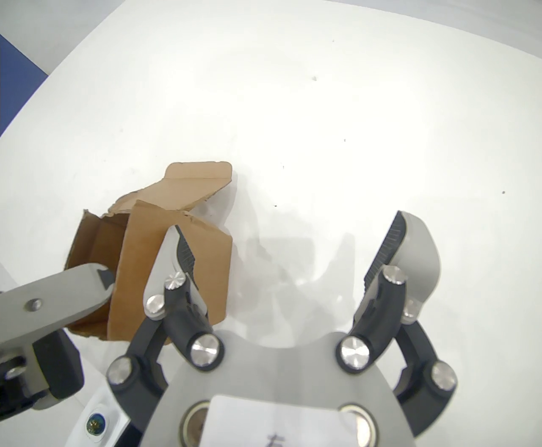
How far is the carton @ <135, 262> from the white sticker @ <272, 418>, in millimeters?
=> 100 mm.
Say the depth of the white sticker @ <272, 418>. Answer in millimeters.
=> 47 mm.
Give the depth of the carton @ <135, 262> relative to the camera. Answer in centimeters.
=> 10.7 cm.
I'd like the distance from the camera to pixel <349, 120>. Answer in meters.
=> 0.245 m.
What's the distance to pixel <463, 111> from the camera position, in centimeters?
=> 23.4 cm.
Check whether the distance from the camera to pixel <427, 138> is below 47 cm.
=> Yes.
